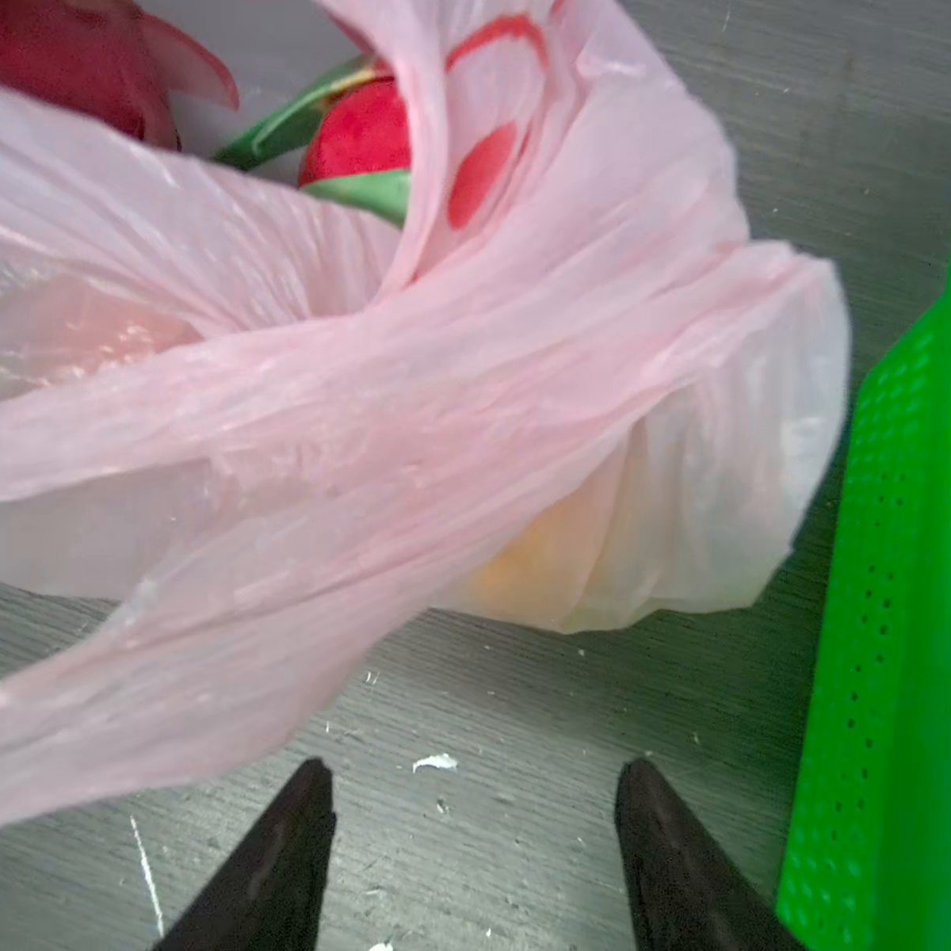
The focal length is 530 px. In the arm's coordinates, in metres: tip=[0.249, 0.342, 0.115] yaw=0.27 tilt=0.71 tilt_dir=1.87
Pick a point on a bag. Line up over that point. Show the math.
Bag: pixel (87, 401)
Where the gripper would land: (499, 698)
Gap right in the picture ≈ -0.069 m
Gap up in the picture ≈ 0.059 m
Picture right, in the arm's axes = (cos(yaw), sin(yaw)) = (cos(0.27), sin(0.27)) = (0.964, 0.267)
Picture up, in the arm's axes = (-sin(yaw), cos(yaw)) = (-0.267, 0.964)
Move = gap right · picture right + gap up · picture up = -0.069 · (0.964, 0.267) + 0.059 · (-0.267, 0.964) = (-0.082, 0.038) m
New position = tip + move = (0.249, 0.342) + (-0.082, 0.038) = (0.167, 0.380) m
Length of the move = √((-0.082)² + 0.038²) = 0.090 m
Lined up before moving (within 0.02 m)? 0.090 ≥ 0.02, so no
